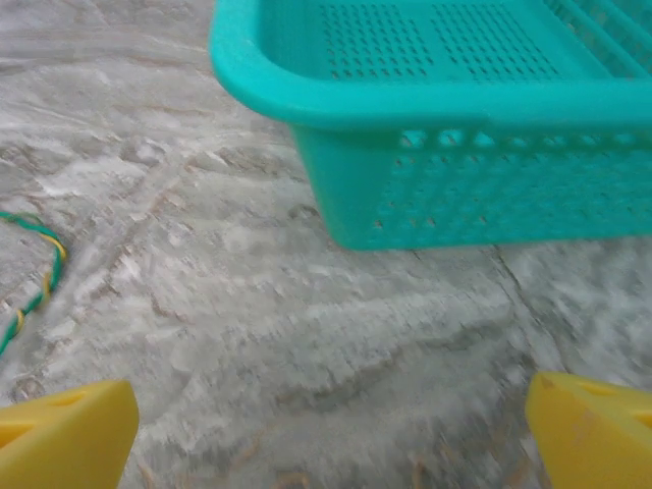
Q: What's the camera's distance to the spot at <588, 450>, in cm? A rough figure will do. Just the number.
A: 7
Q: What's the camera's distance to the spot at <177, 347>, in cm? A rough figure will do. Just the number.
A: 16
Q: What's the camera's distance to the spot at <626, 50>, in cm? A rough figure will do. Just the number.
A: 26
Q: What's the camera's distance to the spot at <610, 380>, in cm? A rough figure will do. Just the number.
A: 16
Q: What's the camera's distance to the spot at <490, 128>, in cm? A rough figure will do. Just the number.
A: 9
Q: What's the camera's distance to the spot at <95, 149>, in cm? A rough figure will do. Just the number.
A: 23
